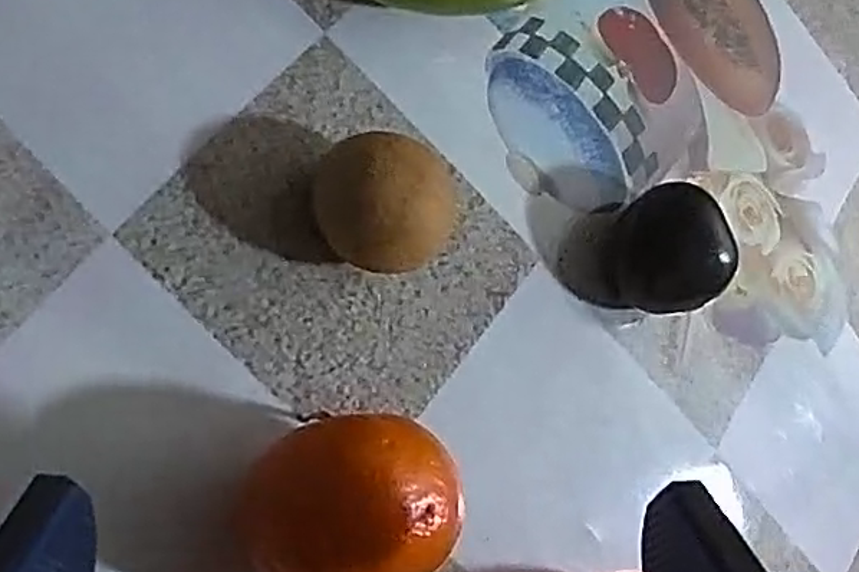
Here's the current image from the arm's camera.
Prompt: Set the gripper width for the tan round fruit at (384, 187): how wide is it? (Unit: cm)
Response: 2.6 cm

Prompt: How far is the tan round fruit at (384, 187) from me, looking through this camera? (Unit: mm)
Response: 156 mm

